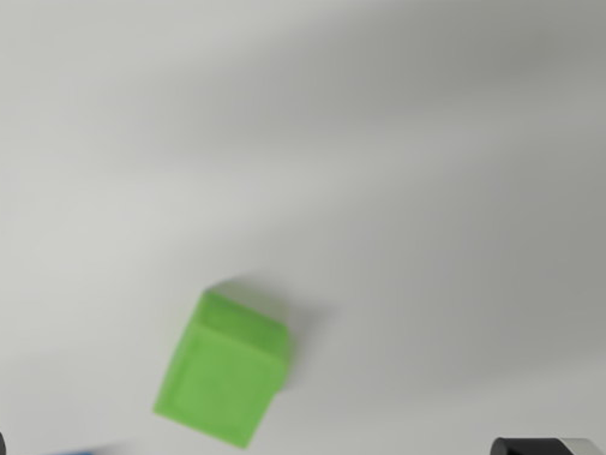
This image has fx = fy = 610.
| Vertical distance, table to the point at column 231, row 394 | 5.3 cm |
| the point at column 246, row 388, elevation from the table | 5.3 cm |
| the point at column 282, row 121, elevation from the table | 0.0 cm |
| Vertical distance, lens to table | 33.5 cm |
